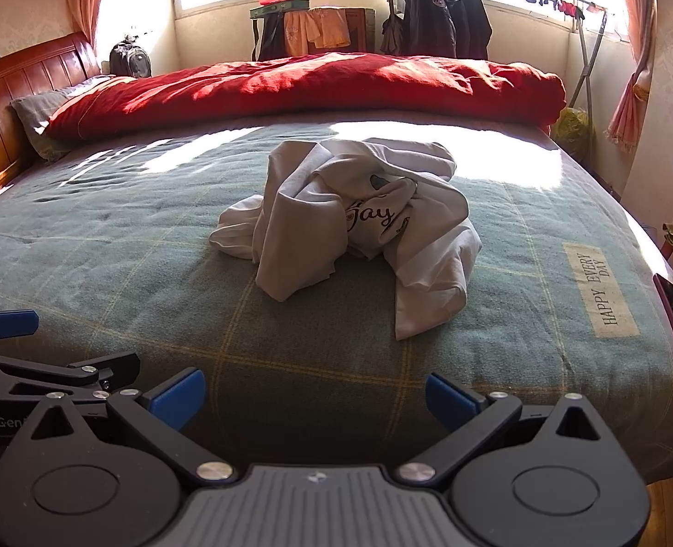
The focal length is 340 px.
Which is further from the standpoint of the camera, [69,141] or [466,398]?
[69,141]

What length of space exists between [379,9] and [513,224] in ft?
7.118

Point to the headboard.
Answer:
[11, 93]

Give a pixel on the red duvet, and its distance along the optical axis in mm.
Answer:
[310,88], 828 mm

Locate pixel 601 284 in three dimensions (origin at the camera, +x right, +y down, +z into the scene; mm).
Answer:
(337, 8, 339)

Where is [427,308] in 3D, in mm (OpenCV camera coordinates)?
(81, 30, 297)

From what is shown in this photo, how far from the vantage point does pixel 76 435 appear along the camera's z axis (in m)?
0.051

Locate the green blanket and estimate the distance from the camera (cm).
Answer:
(145, 272), 36.4 cm

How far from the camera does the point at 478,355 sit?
0.280m

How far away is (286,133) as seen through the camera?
73.1cm

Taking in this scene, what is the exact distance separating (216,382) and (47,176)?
1039mm

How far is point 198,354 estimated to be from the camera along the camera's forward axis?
0.289m

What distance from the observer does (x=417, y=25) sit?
4.503ft

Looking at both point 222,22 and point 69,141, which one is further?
point 222,22

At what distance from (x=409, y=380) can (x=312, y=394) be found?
80 mm

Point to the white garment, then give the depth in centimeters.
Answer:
(347, 226), 32.4 centimeters

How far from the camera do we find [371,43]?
1.780 metres

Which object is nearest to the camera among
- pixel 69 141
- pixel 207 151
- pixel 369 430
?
pixel 369 430

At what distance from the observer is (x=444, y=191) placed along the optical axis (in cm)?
30.5

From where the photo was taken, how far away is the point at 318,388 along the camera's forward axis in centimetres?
26.9

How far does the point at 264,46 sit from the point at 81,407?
218.8cm
